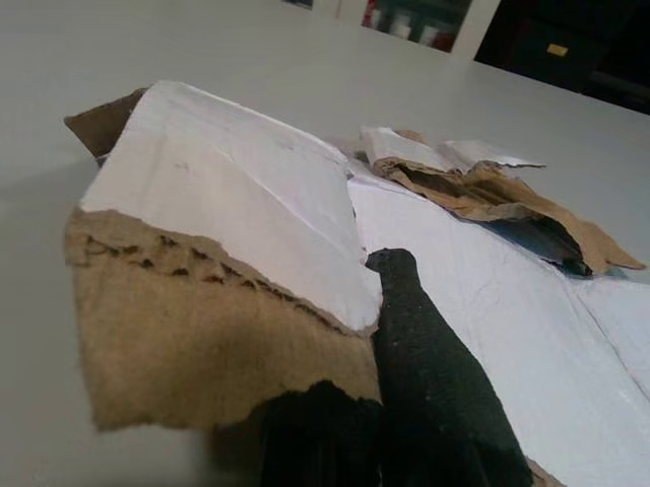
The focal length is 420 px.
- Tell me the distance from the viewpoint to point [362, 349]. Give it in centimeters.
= 6.5
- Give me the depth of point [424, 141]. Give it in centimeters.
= 22.0
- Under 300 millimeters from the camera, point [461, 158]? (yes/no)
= Yes.
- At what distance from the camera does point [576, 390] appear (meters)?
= 0.117
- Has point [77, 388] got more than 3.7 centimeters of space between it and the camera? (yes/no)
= Yes.
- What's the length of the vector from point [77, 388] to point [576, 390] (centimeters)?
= 12.6
